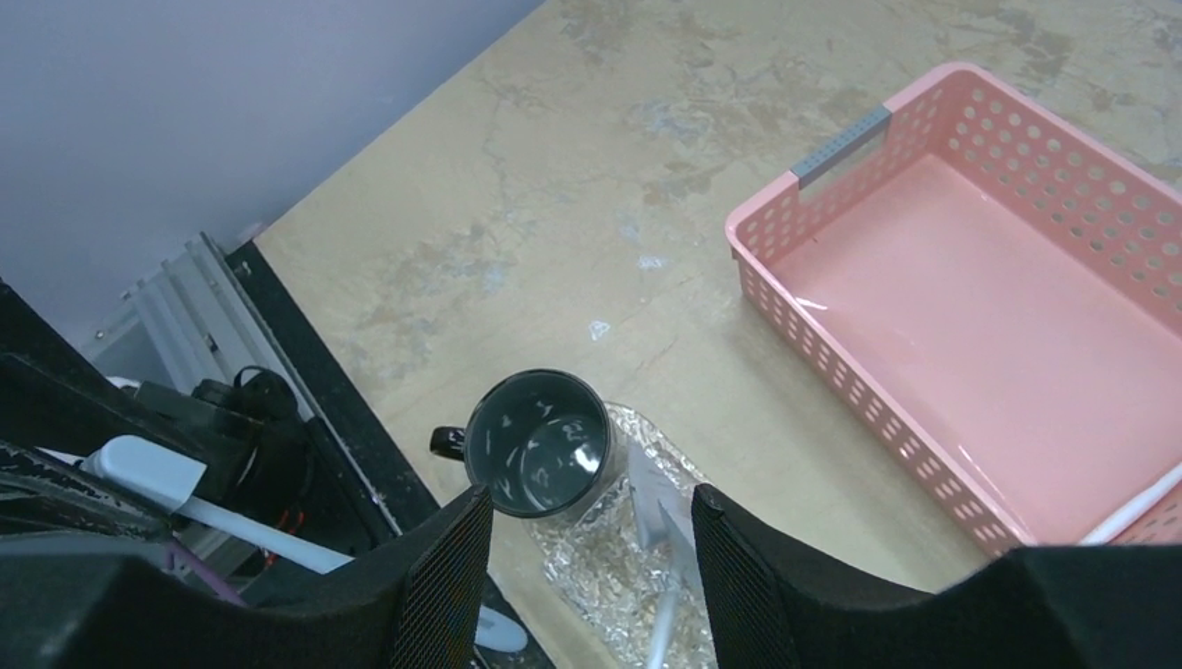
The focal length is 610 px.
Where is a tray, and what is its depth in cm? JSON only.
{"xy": [962, 272], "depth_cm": 43.3}
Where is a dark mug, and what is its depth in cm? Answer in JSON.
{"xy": [540, 449], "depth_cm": 43.9}
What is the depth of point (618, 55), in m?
0.595
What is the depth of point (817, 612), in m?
0.062
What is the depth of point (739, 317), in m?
0.459
